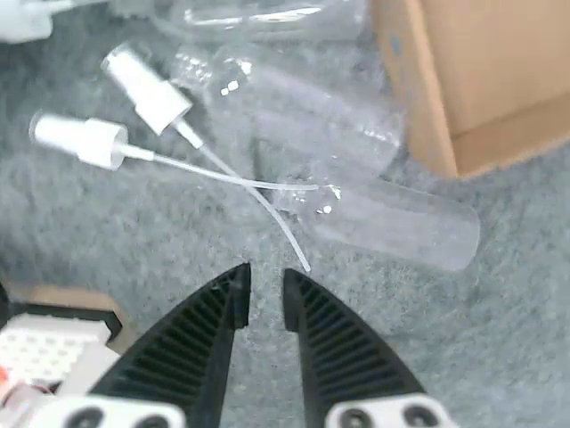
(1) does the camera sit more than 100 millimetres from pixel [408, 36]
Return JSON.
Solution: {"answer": true}
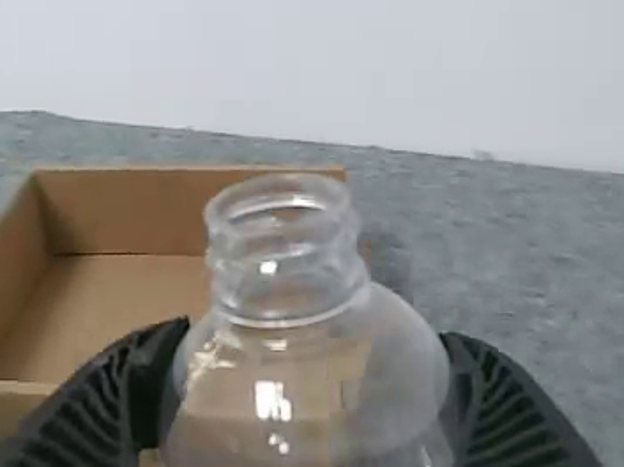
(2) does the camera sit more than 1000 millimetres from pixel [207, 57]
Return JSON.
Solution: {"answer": false}
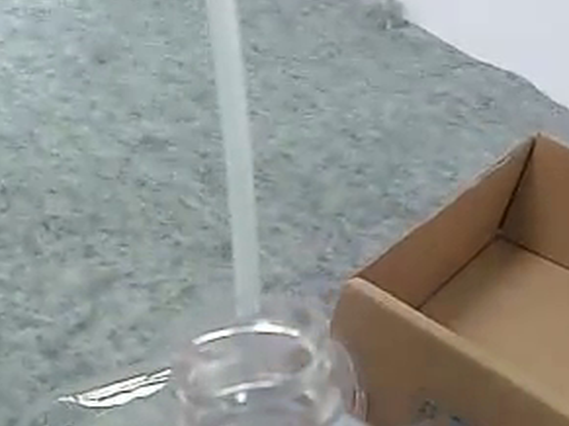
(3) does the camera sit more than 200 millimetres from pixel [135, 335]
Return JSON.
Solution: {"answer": true}
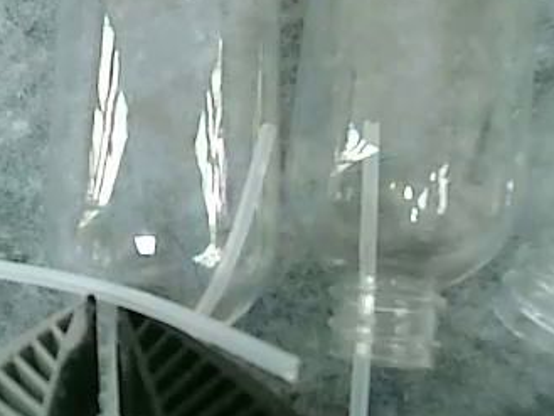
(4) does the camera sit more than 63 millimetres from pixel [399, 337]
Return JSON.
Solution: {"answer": true}
